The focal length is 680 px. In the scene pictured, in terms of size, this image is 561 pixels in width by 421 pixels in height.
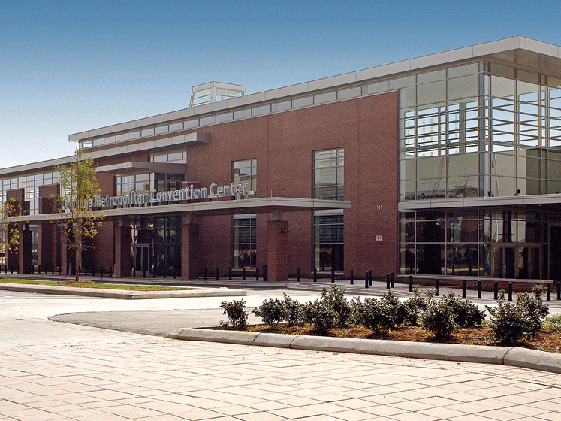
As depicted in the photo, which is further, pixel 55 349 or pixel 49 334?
pixel 49 334

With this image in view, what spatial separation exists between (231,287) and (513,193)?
1654 centimetres

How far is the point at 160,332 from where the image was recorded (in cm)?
1520

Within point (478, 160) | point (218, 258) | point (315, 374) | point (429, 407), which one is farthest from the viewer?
point (218, 258)

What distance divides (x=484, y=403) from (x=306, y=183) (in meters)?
38.1

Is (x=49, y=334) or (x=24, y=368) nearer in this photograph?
(x=24, y=368)

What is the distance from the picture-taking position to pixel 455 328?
12.4 m

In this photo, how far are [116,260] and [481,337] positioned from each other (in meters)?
44.1

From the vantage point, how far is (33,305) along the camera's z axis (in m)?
23.3

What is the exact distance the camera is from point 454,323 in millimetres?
11563

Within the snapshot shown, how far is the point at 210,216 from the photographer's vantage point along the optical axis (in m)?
52.9

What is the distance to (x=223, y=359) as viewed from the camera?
10861 millimetres

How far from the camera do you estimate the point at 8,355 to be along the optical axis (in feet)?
37.7

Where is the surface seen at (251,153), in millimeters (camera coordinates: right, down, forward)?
(-2055, -4099, 49257)

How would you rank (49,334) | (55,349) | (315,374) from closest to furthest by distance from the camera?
1. (315,374)
2. (55,349)
3. (49,334)

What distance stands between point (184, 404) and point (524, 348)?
5.29 metres

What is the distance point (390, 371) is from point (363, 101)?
33823mm

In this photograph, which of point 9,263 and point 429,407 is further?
point 9,263

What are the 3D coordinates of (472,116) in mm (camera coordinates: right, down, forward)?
(10540, -5170, 36866)

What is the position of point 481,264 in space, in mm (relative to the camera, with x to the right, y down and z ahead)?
(10831, 2891, 36165)

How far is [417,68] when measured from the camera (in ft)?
128

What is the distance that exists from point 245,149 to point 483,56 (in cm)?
1943

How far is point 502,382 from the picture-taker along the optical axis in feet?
27.6
